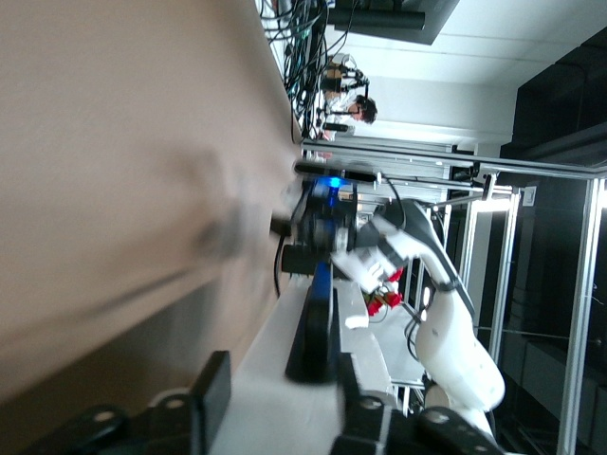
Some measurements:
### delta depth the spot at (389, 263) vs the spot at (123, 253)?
About 226 mm.

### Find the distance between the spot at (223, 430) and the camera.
About 140 mm.

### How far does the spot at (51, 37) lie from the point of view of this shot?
About 183 mm.

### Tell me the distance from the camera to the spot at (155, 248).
About 322 mm.

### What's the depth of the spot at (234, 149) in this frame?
About 536 mm.

